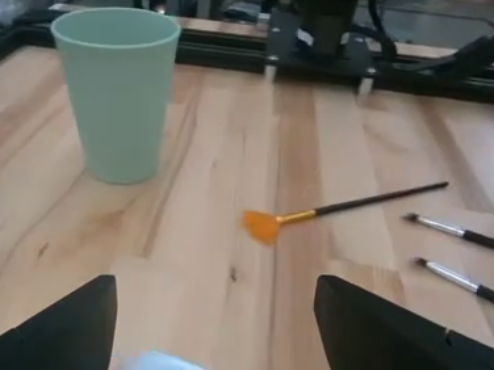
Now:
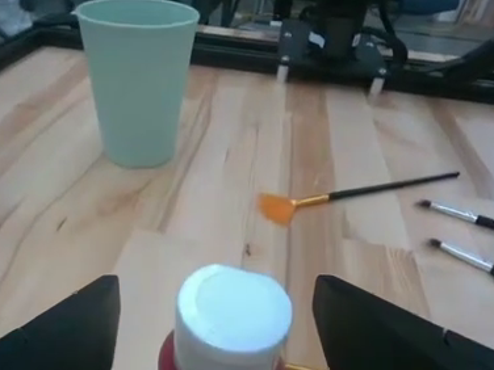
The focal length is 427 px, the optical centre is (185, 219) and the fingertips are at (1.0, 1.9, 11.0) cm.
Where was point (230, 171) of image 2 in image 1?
[216, 185]
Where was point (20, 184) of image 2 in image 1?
[0, 206]
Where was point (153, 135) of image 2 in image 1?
[135, 152]
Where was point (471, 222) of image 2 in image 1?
[458, 237]
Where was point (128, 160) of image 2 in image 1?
[111, 176]
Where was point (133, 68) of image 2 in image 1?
[112, 89]
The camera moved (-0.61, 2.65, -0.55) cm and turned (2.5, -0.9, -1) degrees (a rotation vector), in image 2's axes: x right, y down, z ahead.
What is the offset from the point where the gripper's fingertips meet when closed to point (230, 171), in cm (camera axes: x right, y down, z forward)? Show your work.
In image 1: (216, 185)
Lens distortion: small
Corrected for the turn = (216, 185) rotated by (-2.5, 0.9, 1) degrees = (223, 204)
Shift in y = 204 - 171 = 33 px
Pixels from centre = 204 - 219 = -15 px
Depth = (focal length * move down - pixels from centre * move ahead) / shift = (427 * 2.65 - (-15) * (-0.55)) / 33 = (1131.55 - 8.25) / 33 = 1123.3 / 33 = 34.0 cm
Right of the camera = (x - centre x) * depth / focal length = (230 - 185) * 34.0 / 427 = 3.6 cm
Down from the camera = (y - centre y) * depth / focal length = (171 - 219) * 34.0 / 427 = -3.8 cm
Offset = (right, down, depth) - fingertips = (3.6, -3.8, 34.0) - (1.0, 1.9, 11.0) = (2.6, -5.7, 23.0) cm
Between the fingers? no
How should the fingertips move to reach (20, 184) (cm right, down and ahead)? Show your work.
In image 1: (0, 206)
Lens distortion: small
Corrected for the turn = (0, 206) rotated by (-2.5, 0.9, 1) degrees = (8, 222)
Shift in y = 222 - 184 = 38 px
Pixels from centre = 222 - 219 = 3 px
Depth = (focal length * move down - pixels from centre * move ahead) / shift = (427 * 2.65 - 3 * (-0.55)) / 38 = (1131.55 - (-1.65)) / 38 = 1133.2 / 38 = 29.8 cm
Right of the camera = (x - centre x) * depth / focal length = (20 - 185) * 29.8 / 427 = -11.5 cm
Down from the camera = (y - centre y) * depth / focal length = (184 - 219) * 29.8 / 427 = -2.4 cm
Offset = (right, down, depth) - fingertips = (-11.5, -2.4, 29.8) - (1.0, 1.9, 11.0) = (-12.5, -4.3, 18.8) cm
Between the fingers? no
